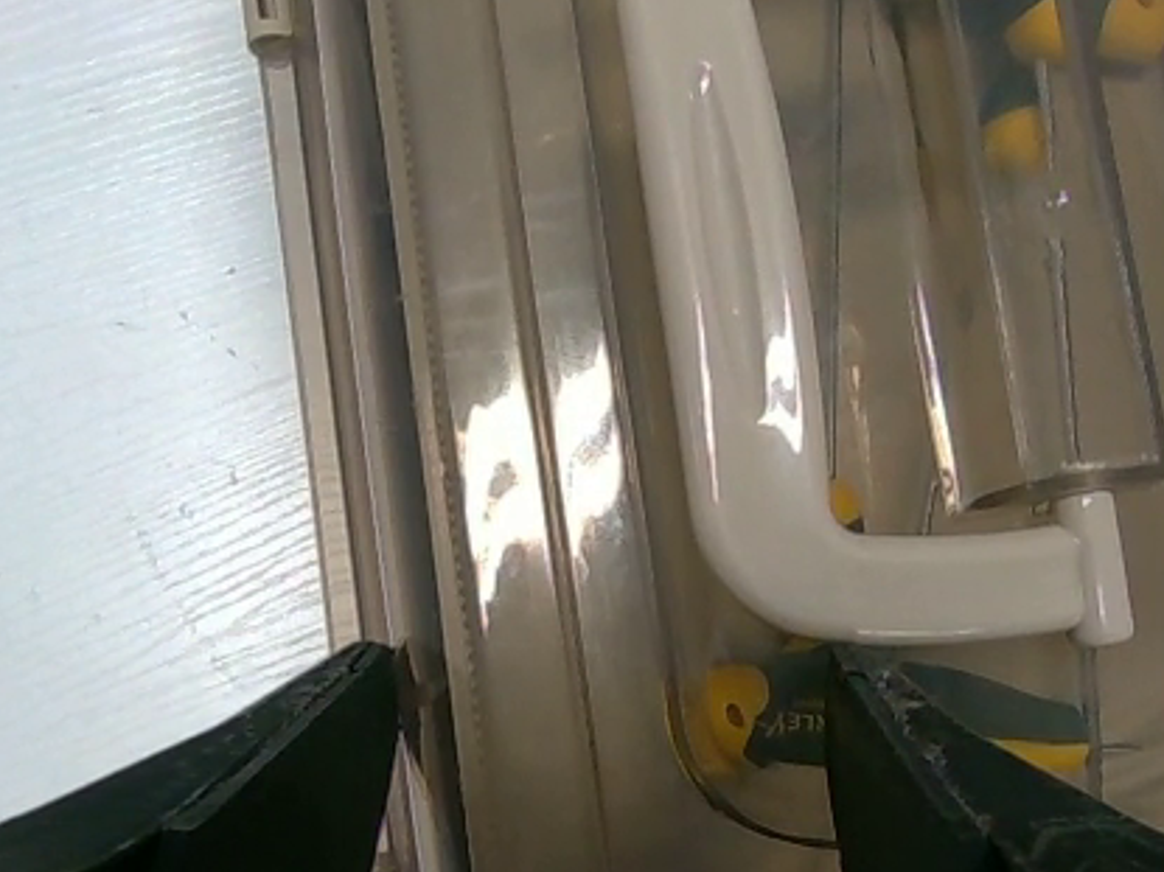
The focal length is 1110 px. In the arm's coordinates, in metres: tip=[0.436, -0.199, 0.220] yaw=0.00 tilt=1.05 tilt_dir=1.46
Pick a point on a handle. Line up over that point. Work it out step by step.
Handle: at (814, 578)
Where the gripper would land: (519, 699)
Gap right in the image ≈ 0.026 m
Gap up in the image ≈ 0.012 m
Image right, in the arm's axes = (cos(yaw), sin(yaw)) = (cos(0.00), sin(0.00)) = (1.000, 0.000)
Image up, in the arm's axes = (-sin(yaw), cos(yaw)) = (0.000, 1.000)
Move = gap right × image right + gap up × image up = 0.026 × (1.000, 0.000) + 0.012 × (0.000, 1.000) = (0.026, 0.012) m
New position = tip + move = (0.436, -0.199) + (0.026, 0.012) = (0.462, -0.187) m
Distance to move = √(0.026² + 0.012²) = 0.029 m
Lined up before the move (within 0.02 m)? 0.029 ≥ 0.02, so no
